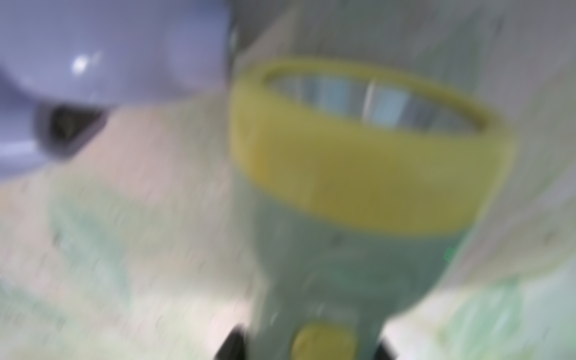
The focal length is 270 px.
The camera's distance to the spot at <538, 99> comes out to 65 mm.
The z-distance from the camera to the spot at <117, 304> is 114 mm.
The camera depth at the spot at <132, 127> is 76 mm.
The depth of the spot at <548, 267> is 89 mm.
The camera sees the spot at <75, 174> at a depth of 85 mm.
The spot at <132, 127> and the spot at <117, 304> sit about 78 mm from each other.
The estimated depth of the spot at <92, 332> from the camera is 124 mm.
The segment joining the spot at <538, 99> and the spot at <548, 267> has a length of 59 mm.
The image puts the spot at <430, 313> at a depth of 103 mm.
